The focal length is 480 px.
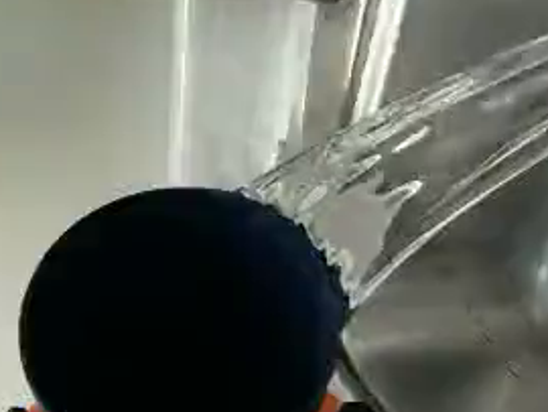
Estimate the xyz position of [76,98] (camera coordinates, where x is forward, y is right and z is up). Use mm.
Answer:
(407, -167, 90)

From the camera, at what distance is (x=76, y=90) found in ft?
1.327

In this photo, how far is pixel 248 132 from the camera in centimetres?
45.8

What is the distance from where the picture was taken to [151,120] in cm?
44.3

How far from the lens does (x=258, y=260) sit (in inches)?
5.32

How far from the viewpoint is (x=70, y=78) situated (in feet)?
1.309

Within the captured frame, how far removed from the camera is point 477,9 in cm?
34.3

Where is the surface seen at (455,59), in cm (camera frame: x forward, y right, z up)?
(35.3, 11.0, 8.8)

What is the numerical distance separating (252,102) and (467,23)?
0.559ft

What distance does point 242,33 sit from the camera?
16.61 inches

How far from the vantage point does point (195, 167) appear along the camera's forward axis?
17.87 inches

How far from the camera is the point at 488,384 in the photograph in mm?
365

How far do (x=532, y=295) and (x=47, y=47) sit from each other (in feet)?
1.450

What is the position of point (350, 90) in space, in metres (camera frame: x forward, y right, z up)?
(0.359, 0.047, 0.074)
